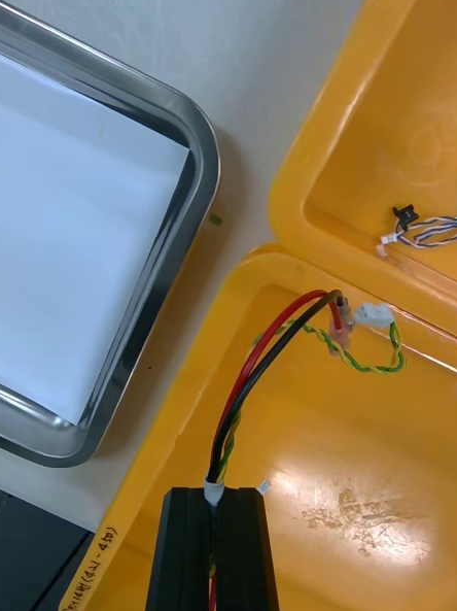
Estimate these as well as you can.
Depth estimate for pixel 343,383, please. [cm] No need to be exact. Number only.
27

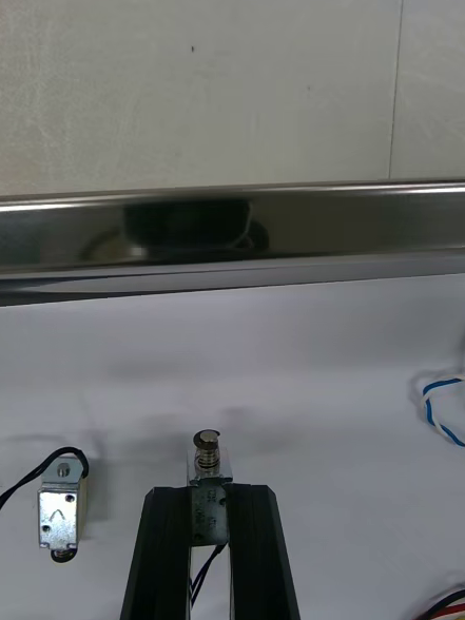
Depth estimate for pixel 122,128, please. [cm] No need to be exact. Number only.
9

